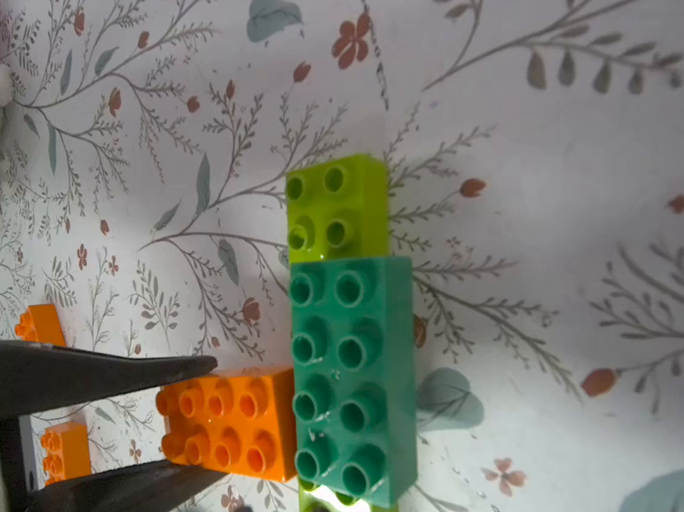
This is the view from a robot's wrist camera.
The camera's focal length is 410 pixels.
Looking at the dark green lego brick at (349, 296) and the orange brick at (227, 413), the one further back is the orange brick.
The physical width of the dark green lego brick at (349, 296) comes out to 0.04 m.
